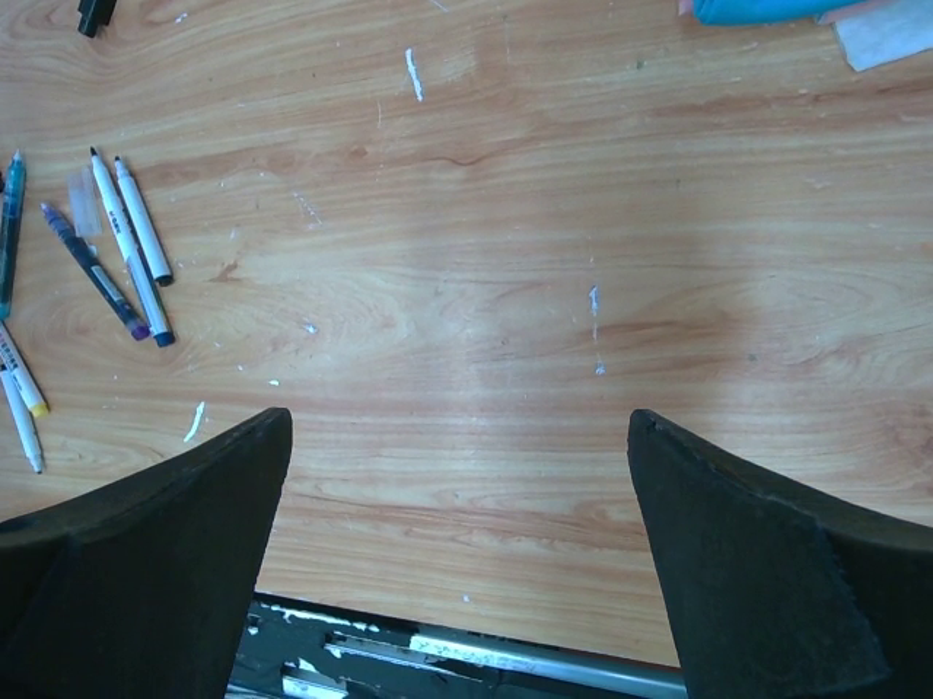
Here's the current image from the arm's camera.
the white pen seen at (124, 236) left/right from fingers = left by 20.6 centimetres
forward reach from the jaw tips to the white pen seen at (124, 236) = 19.9 centimetres
